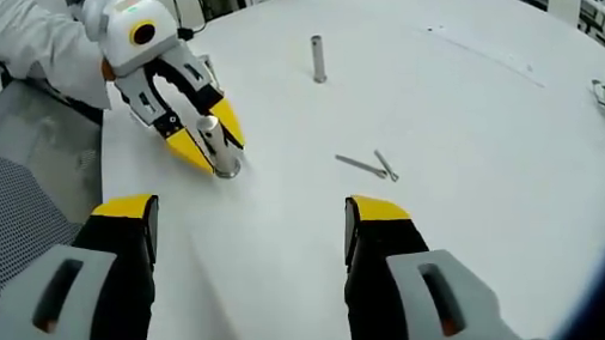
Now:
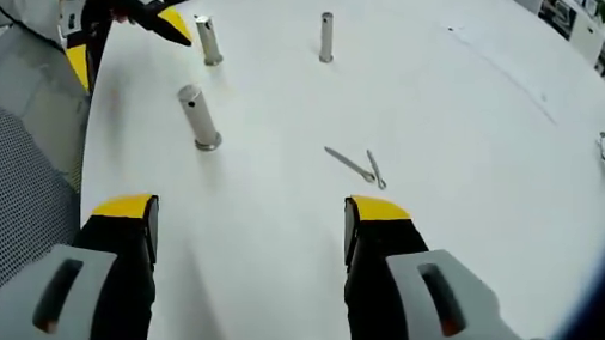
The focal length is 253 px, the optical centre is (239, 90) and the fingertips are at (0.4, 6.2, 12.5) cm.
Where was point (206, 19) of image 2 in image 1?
[204, 59]
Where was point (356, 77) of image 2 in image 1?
[351, 89]
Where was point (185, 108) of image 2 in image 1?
[204, 138]
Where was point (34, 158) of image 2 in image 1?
[48, 209]
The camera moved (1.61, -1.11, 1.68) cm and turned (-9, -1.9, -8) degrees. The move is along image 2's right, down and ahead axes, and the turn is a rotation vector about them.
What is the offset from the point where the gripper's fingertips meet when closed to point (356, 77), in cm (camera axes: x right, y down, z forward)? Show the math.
Match in image 1: (351, 89)
Lens distortion: too large to triangulate
Estimated depth ≈ 27.4 cm
Right of the camera ≈ 13.8 cm
Down from the camera ≈ -1.6 cm
From the fingertips = (right, down, depth) - fingertips = (13.8, -1.6, 27.4) - (0.4, 6.2, 12.5) = (13.4, -7.8, 14.9) cm
Between the fingers? no
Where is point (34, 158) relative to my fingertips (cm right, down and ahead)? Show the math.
Match in image 1: (48, 209)
Lens distortion: too large to triangulate
Estimated depth ≈ 20.7 cm
Right of the camera ≈ -23.1 cm
Down from the camera ≈ 7.7 cm
From the fingertips = (right, down, depth) - fingertips = (-23.1, 7.7, 20.7) - (0.4, 6.2, 12.5) = (-23.5, 1.5, 8.2) cm
Between the fingers? no
